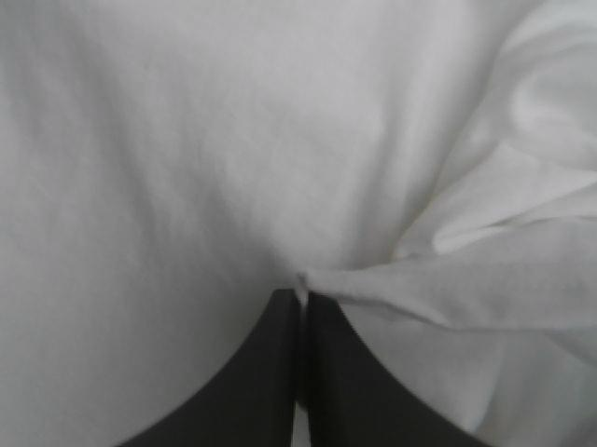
Q: Please report the distance between the lens and the spot at pixel (548, 75).
A. 0.23 metres
B. 0.41 metres
C. 0.07 metres
D. 0.12 metres
A: D
Q: What's the depth of the spot at pixel (397, 335) in this frame?
A. 0.07 metres
B. 0.23 metres
C. 0.41 metres
D. 0.13 metres
A: D
Q: From this vantage point, how far off is the spot at pixel (45, 429)?
A. 0.15 metres
B. 0.06 metres
C. 0.03 metres
D. 0.09 metres
A: A
Q: Report the depth value at the spot at pixel (45, 315).
A. 0.31 metres
B. 0.08 metres
C. 0.04 metres
D. 0.15 metres
A: D
Q: Compute the depth of the spot at pixel (231, 349) in camera coordinates.
A. 0.06 metres
B. 0.09 metres
C. 0.24 metres
D. 0.15 metres
A: D
Q: What's the length of the vector from the spot at pixel (45, 315) to the spot at pixel (379, 190)?
A. 0.72 metres
B. 0.39 metres
C. 0.21 metres
D. 0.12 metres
A: D
Q: what's the real distance the spot at pixel (397, 335) to the spot at pixel (45, 429)
A. 0.20 metres
B. 0.34 metres
C. 0.07 metres
D. 0.12 metres
A: D
